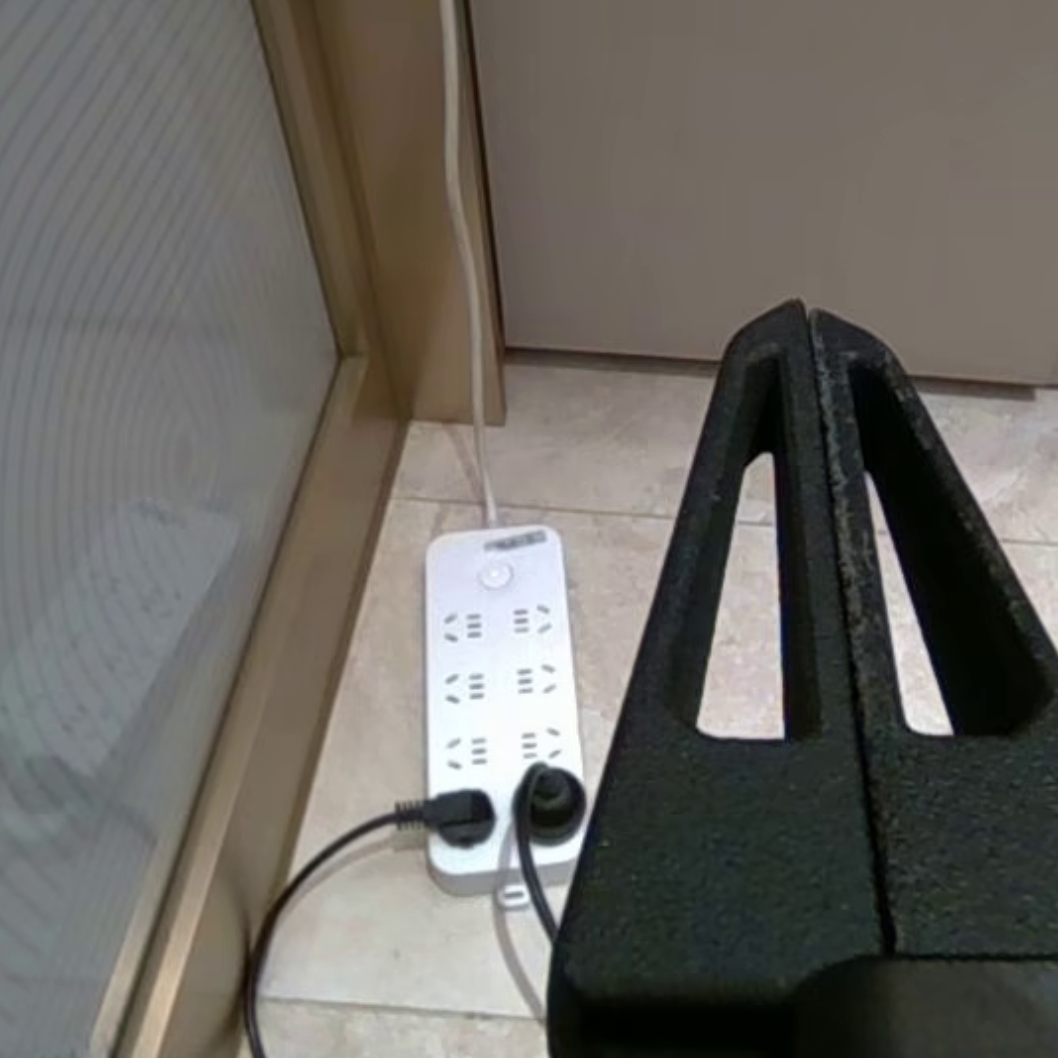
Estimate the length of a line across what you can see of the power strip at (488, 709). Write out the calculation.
Physical size ≈ 8.8 cm
Edge pixels: (427, 711), (577, 708)
Size in pixels = √((577 − 427)² + (711 − 708)²) = 150 px
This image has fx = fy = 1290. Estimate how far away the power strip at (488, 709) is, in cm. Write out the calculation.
Depth = focal length × physical size ÷ size in pixels = 1290 × 8.8 ÷ 150 = 75.7 cm
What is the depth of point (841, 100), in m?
0.770
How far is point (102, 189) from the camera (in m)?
0.499
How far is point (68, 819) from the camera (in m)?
0.516
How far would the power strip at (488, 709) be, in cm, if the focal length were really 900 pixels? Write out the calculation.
Depth = focal length × physical size ÷ size in pixels = 900 × 8.8 ÷ 150 = 52.8 cm
